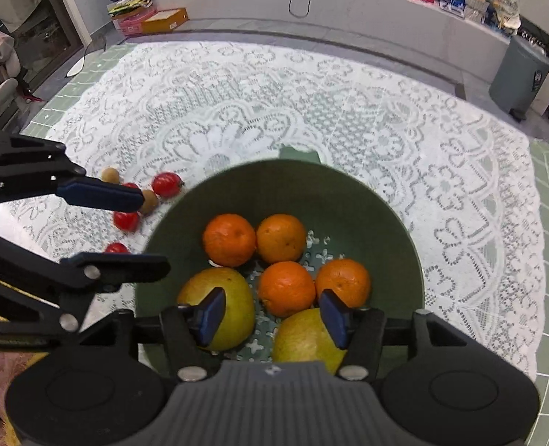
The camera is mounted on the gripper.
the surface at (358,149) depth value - 31.6 centimeters
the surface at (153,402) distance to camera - 4.1 centimeters
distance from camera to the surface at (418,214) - 27.0 centimeters
